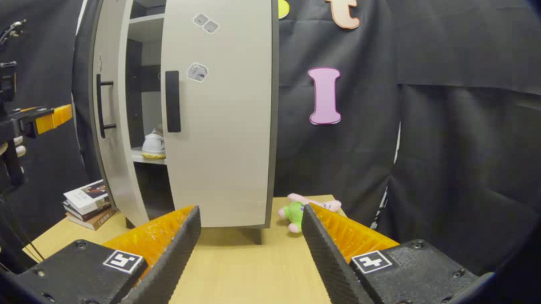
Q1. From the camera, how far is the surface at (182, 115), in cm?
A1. Maybe 43.5 centimetres.

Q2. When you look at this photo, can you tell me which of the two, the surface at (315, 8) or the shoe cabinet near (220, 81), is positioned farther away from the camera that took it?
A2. The surface at (315, 8), by depth.

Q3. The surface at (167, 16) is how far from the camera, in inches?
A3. The camera is 13.4 inches from the surface at (167, 16).

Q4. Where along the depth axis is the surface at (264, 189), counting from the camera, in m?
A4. The camera is 0.552 metres from the surface at (264, 189).

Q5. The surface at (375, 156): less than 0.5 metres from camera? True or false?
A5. false

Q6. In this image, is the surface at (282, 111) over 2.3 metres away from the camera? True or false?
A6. false

